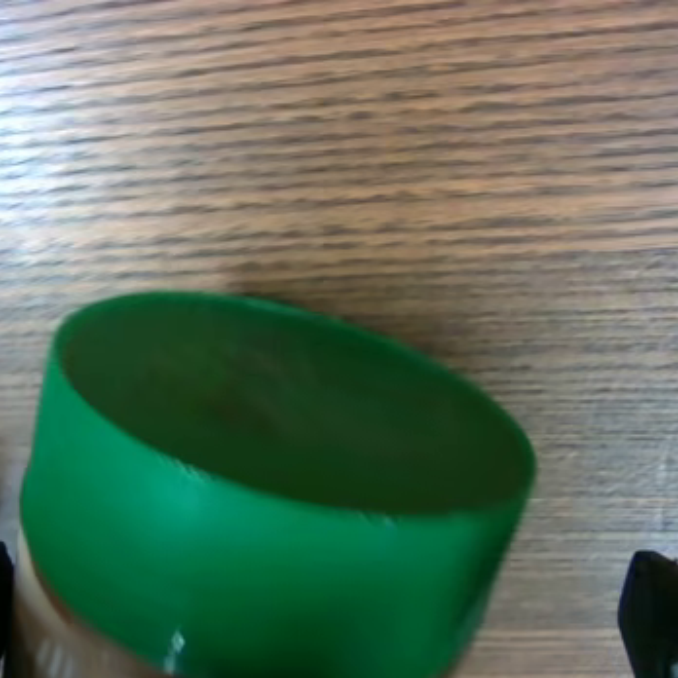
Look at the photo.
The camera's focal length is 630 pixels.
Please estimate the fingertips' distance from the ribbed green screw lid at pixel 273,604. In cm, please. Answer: 3.1
